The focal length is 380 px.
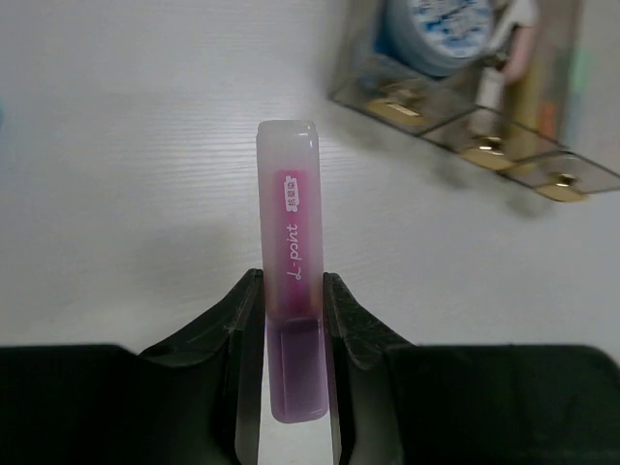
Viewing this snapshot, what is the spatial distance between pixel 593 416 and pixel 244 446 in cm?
8.0

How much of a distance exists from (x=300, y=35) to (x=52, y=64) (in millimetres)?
155

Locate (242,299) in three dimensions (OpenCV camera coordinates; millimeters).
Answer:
(-20, 18, 110)

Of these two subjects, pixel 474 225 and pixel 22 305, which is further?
pixel 474 225

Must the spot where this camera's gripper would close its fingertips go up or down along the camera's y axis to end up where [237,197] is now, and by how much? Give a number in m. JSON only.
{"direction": "up", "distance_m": 0.042}

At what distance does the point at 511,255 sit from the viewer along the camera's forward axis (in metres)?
0.33

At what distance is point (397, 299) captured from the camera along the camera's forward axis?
11.13 inches

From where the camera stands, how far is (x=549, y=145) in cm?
26.0

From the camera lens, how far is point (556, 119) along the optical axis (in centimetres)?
32.2

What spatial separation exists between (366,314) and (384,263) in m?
0.18

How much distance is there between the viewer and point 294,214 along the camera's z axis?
14.0cm

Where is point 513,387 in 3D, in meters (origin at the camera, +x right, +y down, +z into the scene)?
(0.017, 0.013, 0.032)

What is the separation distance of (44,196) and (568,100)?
1.340 feet

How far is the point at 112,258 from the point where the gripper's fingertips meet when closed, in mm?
127

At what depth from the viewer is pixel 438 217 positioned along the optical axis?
0.986ft

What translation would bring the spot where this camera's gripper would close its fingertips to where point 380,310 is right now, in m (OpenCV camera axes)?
(0.055, 0.037, 0.127)

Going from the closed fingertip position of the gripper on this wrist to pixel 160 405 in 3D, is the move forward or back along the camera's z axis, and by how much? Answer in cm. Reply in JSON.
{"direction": "back", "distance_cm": 10.0}

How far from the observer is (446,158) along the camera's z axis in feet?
1.01

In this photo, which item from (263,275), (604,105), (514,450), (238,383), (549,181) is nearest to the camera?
(514,450)

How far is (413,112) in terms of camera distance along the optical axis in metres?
0.25

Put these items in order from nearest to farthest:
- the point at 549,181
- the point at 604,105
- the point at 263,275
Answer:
1. the point at 263,275
2. the point at 549,181
3. the point at 604,105

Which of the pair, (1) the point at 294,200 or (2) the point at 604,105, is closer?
(1) the point at 294,200

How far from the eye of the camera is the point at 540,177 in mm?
308

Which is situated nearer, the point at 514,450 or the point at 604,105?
the point at 514,450

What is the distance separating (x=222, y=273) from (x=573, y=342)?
0.33m

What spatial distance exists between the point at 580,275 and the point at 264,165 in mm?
356

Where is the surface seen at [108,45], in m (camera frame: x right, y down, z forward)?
(-0.121, -0.114, 0.221)
